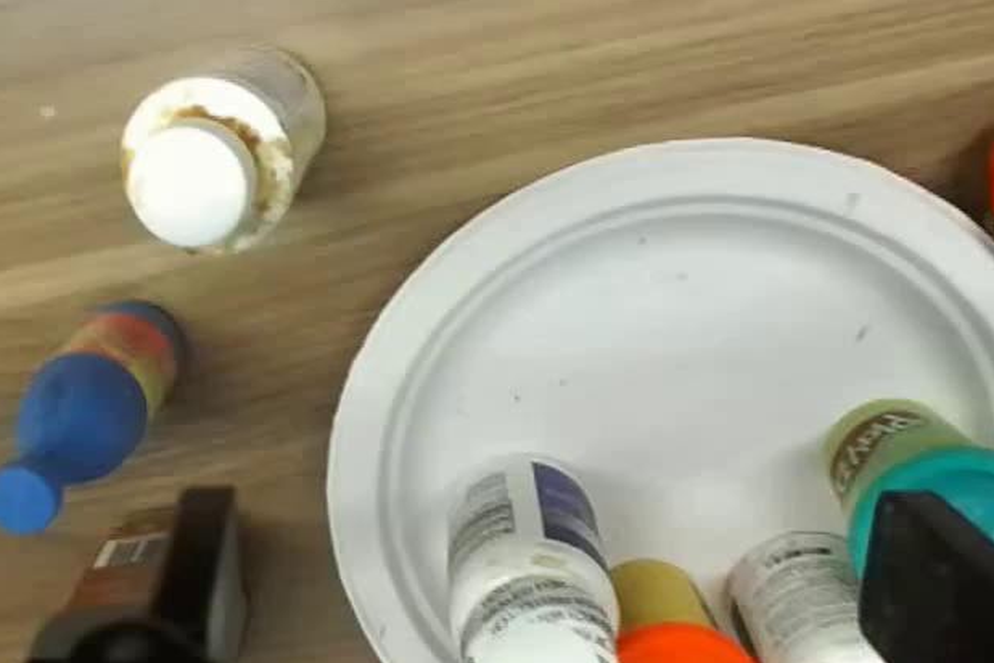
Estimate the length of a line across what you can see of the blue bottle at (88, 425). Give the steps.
Physical span: about 3.3 cm
Edge pixels: (36, 372), (123, 460)
Span in pixels = sqrt((123 - 36)^2 + (460 - 372)^2) = 124 px
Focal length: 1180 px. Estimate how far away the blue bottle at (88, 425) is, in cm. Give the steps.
Distance = focal length * physical span / span in pixels = 1180 * 3.3 / 124 = 31.4 cm
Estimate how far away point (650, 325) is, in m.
0.353
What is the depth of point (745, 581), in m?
0.367
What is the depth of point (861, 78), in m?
0.324
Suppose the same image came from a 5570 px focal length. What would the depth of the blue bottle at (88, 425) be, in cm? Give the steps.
Distance = focal length * physical span / span in pixels = 5570 * 3.3 / 124 = 148.2 cm
